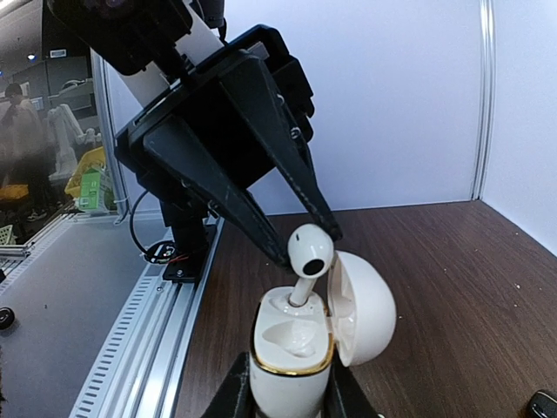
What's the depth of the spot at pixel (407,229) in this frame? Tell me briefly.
That's 59.9 cm.
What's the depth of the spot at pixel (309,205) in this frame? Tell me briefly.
That's 9.5 cm.
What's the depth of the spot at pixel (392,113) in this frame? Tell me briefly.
That's 67.2 cm.
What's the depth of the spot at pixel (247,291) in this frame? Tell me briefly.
That's 44.8 cm.
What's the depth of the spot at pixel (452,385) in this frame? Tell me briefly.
That's 25.6 cm.
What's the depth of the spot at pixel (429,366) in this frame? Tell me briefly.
That's 28.8 cm.
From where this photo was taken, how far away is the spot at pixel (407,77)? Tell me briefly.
Roughly 63.5 cm from the viewpoint.
